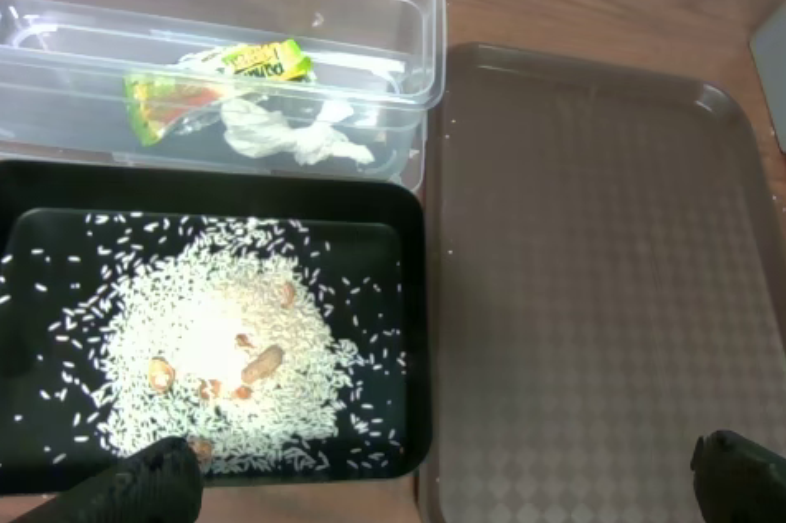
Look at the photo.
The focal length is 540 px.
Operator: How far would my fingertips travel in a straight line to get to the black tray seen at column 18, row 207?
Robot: 14.6 inches
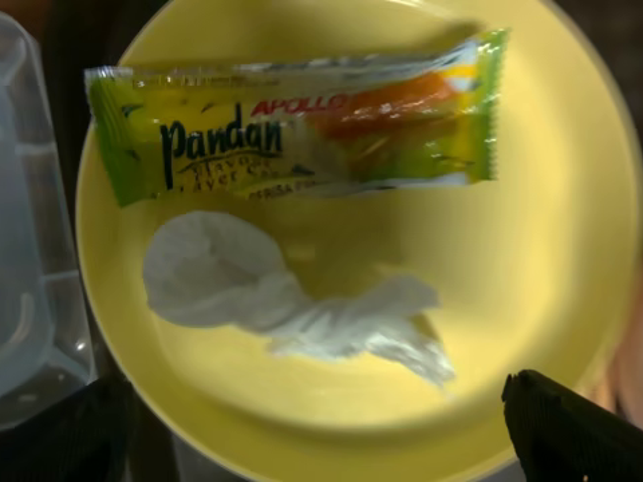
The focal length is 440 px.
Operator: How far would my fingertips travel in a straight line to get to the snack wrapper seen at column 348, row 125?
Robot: 3.8 inches
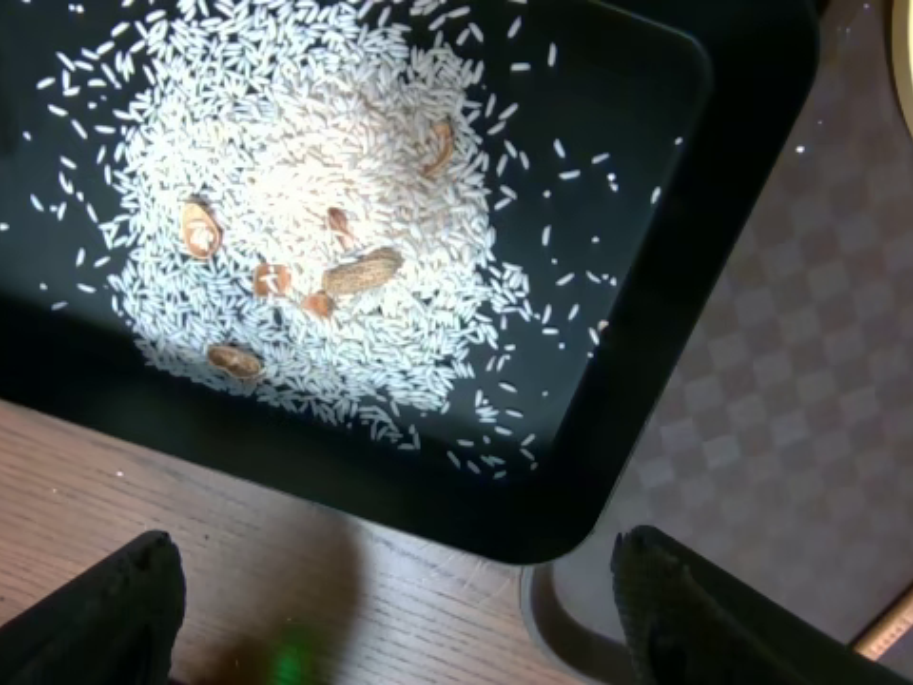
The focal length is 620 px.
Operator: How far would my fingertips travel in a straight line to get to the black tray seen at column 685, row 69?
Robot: 7.2 inches
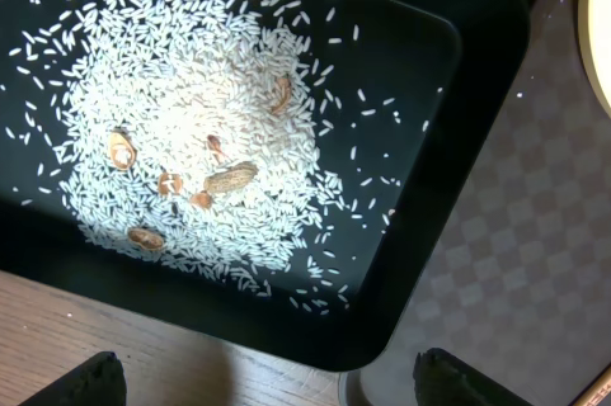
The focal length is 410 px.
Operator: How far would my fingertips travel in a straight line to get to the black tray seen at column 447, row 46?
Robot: 7.1 inches
